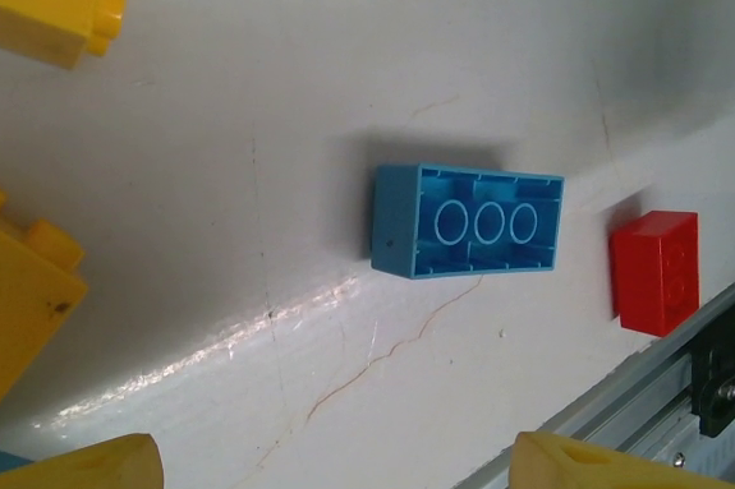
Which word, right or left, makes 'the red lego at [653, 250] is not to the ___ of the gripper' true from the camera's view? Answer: left
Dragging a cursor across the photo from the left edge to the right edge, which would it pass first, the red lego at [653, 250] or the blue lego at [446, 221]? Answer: the blue lego
